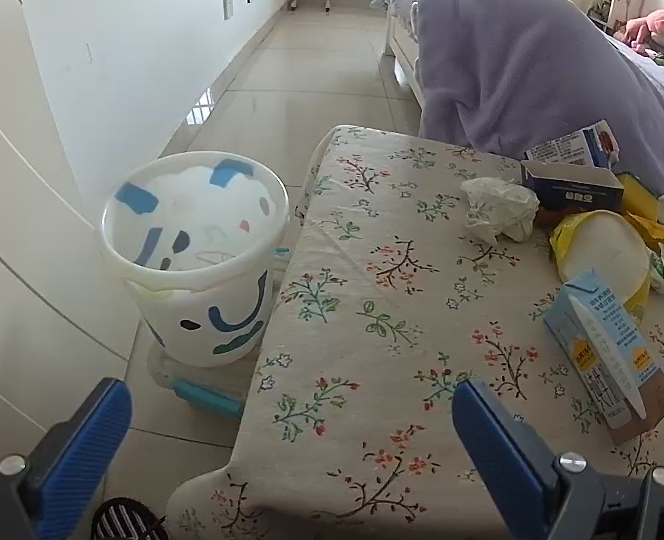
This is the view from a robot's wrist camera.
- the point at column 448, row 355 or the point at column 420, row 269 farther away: point at column 420, row 269
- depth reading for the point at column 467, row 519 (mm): 173
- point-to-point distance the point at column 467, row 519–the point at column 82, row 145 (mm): 689
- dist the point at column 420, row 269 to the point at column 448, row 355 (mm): 75
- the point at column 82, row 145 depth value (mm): 516
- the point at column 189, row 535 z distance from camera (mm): 232
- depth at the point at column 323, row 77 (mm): 1393
